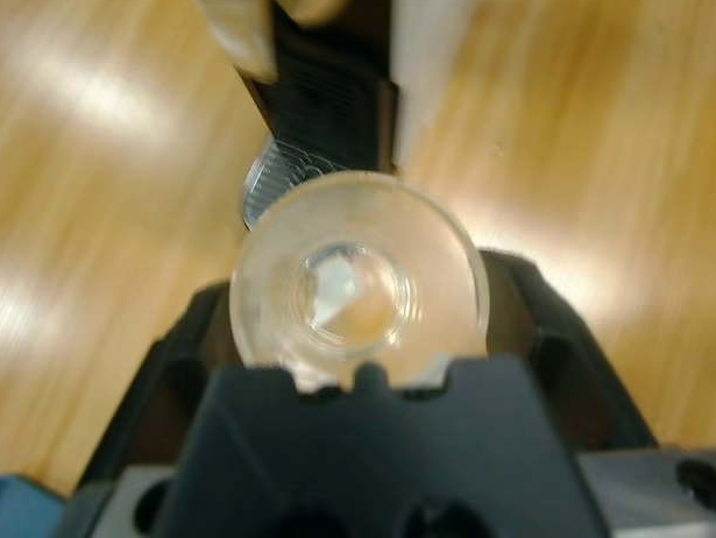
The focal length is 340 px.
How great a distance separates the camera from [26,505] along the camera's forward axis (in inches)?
8.86

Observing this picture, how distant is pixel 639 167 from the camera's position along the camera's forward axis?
26.7 cm

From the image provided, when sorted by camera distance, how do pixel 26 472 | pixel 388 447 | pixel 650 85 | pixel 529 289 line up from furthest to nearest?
pixel 650 85 > pixel 26 472 > pixel 529 289 > pixel 388 447

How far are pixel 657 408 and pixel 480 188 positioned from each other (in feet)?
0.657

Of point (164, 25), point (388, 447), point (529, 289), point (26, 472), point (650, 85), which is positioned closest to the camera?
point (388, 447)

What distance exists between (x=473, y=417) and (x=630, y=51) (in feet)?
1.233

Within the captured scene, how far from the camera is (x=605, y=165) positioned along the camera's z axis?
268 mm

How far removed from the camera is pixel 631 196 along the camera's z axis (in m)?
0.262

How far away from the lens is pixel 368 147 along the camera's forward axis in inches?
8.63

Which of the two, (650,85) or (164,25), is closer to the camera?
(650,85)

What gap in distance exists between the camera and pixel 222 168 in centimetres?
27.6

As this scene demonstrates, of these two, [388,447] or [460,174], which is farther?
[460,174]

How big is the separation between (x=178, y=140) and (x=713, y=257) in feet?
1.378

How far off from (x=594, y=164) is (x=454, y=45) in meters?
0.139

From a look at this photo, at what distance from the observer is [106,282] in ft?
0.853

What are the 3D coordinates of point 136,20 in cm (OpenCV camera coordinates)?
(-19.0, -21.3, 30.6)

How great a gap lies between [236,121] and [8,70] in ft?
0.718

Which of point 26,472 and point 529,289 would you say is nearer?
point 529,289

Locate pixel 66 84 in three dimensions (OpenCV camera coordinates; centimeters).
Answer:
(-24.4, -15.5, 29.6)

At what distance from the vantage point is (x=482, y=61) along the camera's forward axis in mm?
289

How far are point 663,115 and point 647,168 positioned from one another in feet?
0.162

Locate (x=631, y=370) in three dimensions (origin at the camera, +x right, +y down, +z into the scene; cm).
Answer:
(19.4, 7.2, 23.6)

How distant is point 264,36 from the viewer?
0.124 meters
